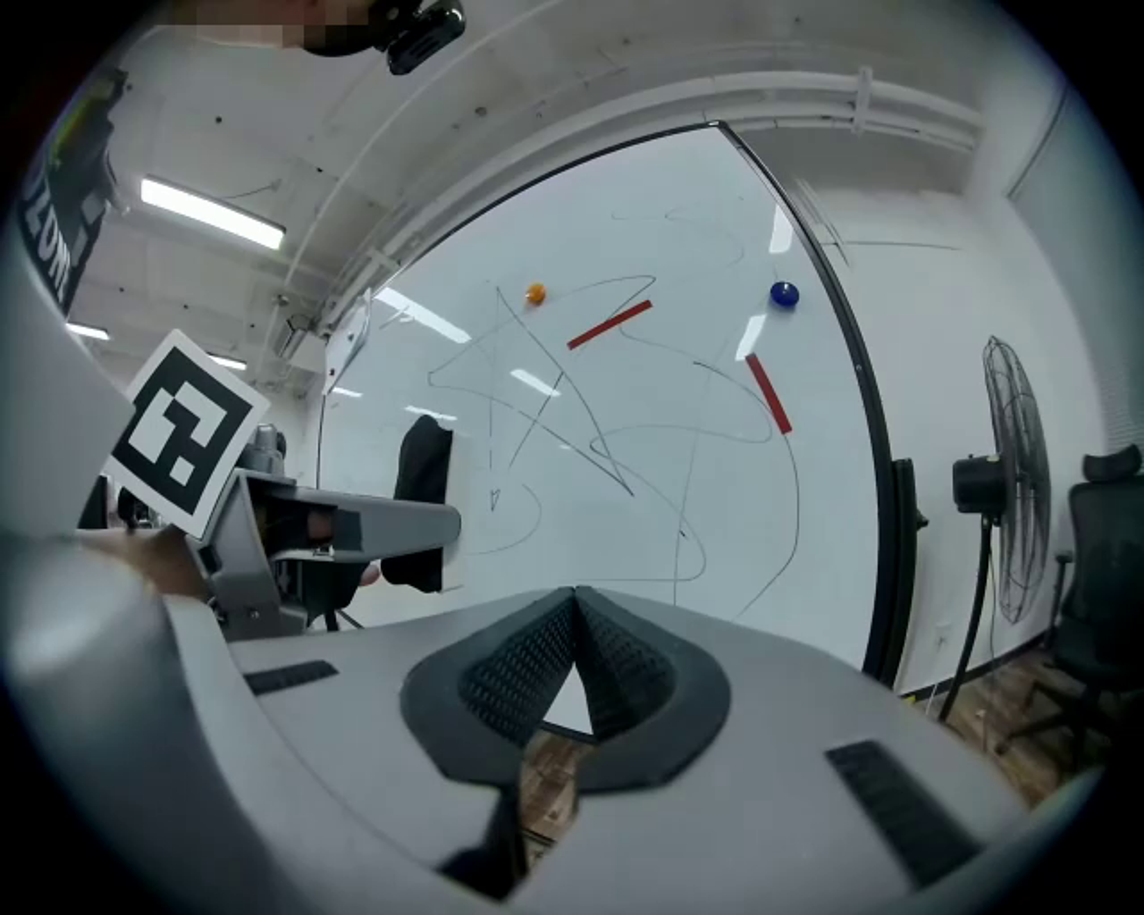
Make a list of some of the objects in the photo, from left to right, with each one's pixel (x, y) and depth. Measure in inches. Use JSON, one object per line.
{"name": "fluorescent ceiling light", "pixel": [406, 306], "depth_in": 19.7}
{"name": "whiteboard", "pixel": [639, 369], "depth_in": 10.6}
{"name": "fluorescent ceiling light", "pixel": [748, 342], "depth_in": 8.8}
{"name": "blue round magnet", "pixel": [783, 293], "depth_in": 7.9}

